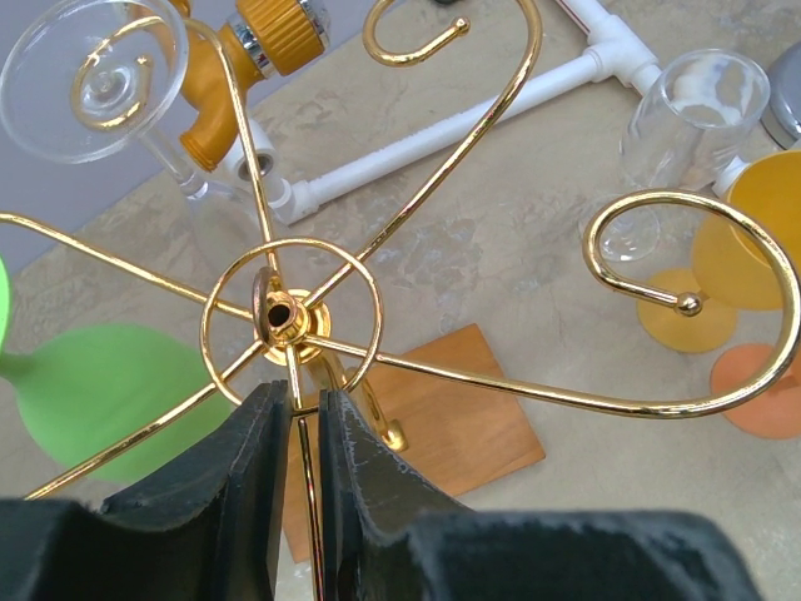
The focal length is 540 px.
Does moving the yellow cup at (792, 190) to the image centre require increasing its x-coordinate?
No.
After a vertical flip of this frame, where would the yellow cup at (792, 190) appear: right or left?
Right.
